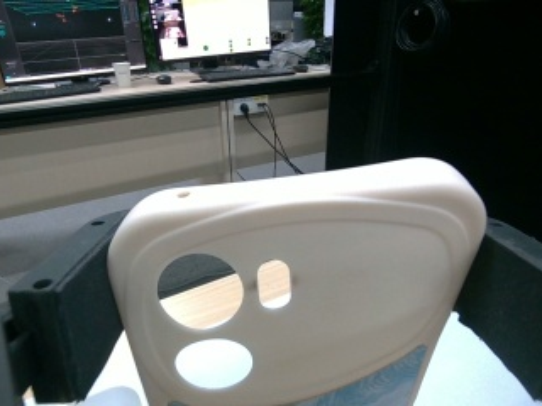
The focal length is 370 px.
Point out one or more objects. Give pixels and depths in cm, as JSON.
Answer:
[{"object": "phone case", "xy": [309, 279], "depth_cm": 8.1}]

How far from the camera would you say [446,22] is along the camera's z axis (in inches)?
44.29

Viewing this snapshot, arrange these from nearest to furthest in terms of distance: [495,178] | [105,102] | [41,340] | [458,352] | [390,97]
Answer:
1. [41,340]
2. [458,352]
3. [105,102]
4. [495,178]
5. [390,97]

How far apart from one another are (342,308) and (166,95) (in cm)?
108.1

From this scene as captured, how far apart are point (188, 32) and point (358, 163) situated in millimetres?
1029

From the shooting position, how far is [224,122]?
1.651 metres

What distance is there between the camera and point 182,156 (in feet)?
5.435

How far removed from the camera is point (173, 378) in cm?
8.7

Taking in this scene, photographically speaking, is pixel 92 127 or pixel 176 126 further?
pixel 176 126

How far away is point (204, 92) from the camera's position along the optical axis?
1128 millimetres

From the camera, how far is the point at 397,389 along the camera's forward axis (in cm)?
9.9

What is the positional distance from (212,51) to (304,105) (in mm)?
546

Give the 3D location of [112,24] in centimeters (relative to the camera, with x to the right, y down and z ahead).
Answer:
(-71.5, -80.7, 162.8)

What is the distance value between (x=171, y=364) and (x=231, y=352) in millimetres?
15

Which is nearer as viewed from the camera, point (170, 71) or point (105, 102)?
point (105, 102)

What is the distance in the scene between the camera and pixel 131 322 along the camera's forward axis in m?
0.080

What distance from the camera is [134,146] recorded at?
1.545 metres

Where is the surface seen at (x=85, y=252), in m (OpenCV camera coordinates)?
(-0.037, 0.010, 0.072)
